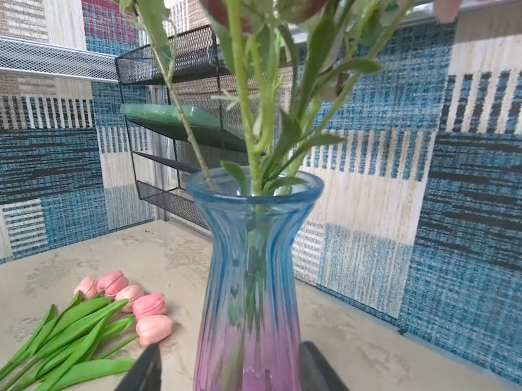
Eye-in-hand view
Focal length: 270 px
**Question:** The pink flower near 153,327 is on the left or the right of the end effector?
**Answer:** Left.

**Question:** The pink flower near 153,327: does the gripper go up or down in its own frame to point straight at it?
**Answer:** Down.

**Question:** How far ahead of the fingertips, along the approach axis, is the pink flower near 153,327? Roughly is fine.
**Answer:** 18 centimeters.

